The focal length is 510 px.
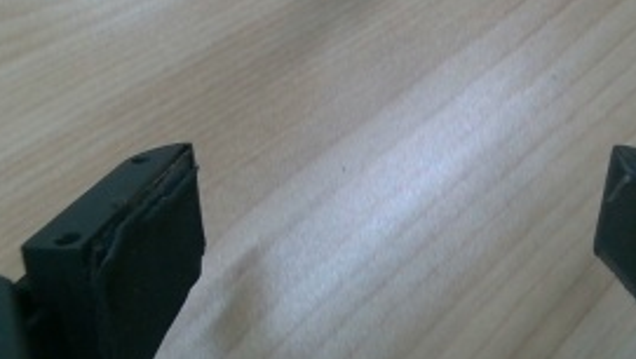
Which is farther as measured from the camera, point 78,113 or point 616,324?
point 78,113

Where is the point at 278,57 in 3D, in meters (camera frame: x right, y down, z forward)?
(-0.011, -0.036, 0.154)

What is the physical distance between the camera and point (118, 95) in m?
0.151

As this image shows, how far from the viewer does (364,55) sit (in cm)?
15.3

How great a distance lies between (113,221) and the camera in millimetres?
70

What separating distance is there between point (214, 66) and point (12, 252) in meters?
0.071

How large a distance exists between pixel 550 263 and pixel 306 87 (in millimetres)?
83

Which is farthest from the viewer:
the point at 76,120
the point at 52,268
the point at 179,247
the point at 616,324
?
the point at 76,120

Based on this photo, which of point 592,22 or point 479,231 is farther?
point 592,22

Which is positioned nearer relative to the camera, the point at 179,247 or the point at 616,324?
the point at 179,247

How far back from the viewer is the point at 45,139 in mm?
147

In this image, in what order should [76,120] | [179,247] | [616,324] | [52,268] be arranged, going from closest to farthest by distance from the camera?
[52,268] → [179,247] → [616,324] → [76,120]

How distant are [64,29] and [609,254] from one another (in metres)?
0.160

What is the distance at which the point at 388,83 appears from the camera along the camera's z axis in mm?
149

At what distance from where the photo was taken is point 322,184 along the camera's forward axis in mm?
137

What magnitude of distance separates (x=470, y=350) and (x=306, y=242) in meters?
0.048

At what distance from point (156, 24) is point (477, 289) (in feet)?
0.401

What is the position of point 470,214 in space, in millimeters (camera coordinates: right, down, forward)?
(40, 9, 131)

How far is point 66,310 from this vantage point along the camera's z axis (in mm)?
65

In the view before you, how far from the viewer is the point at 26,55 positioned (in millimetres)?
159

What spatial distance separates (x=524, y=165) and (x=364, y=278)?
5.4 centimetres

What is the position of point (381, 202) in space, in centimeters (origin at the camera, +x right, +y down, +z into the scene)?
(1.7, 0.6, 13.4)

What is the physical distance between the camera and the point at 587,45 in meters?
0.151
